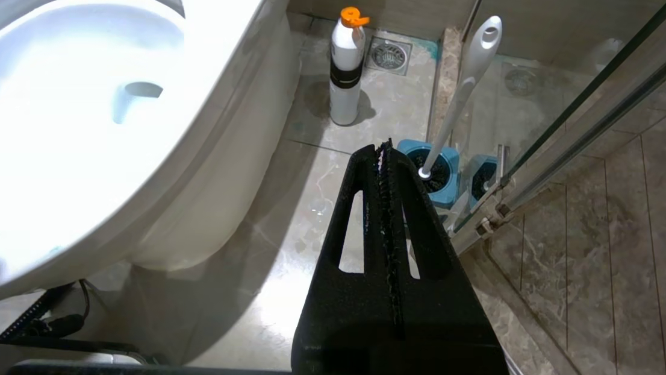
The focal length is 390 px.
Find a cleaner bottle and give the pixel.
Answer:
(346, 69)

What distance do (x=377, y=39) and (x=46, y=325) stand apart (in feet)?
2.662

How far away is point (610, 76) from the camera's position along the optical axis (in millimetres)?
248

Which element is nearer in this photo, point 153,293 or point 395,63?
point 153,293

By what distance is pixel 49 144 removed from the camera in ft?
1.624

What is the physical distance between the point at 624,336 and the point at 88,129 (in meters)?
0.883

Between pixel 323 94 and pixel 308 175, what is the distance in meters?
0.193

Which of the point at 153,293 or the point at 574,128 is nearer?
the point at 574,128

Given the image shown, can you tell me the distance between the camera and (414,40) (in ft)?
2.980

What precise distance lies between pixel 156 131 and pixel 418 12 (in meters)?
0.697

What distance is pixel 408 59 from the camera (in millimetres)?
886

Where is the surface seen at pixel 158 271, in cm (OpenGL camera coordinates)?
(-30.7, -14.7, -68.7)

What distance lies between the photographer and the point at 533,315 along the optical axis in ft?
2.094

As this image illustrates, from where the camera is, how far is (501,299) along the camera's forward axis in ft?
2.063

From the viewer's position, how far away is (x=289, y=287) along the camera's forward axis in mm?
680

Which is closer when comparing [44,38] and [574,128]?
[574,128]

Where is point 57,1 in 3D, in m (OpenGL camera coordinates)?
(-0.353, 0.238, -0.491)

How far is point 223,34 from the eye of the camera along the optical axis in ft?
1.286
